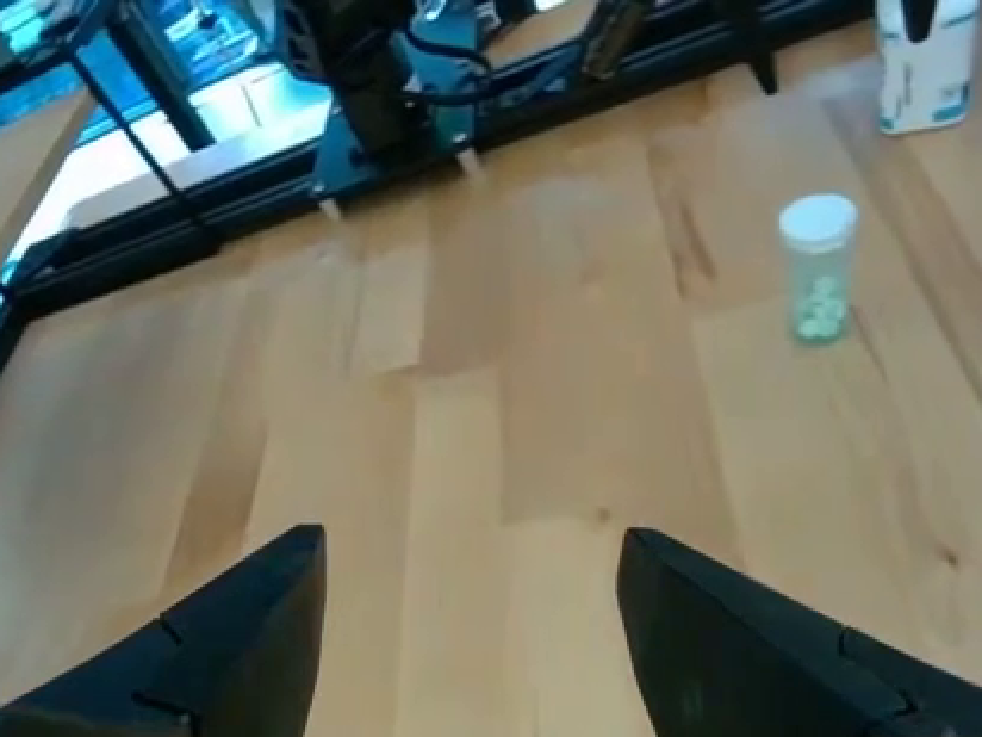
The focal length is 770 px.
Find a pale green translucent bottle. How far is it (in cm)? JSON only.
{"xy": [818, 218], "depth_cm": 29.5}
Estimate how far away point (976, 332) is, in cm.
30.7
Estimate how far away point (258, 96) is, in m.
2.385
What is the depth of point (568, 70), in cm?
50.2
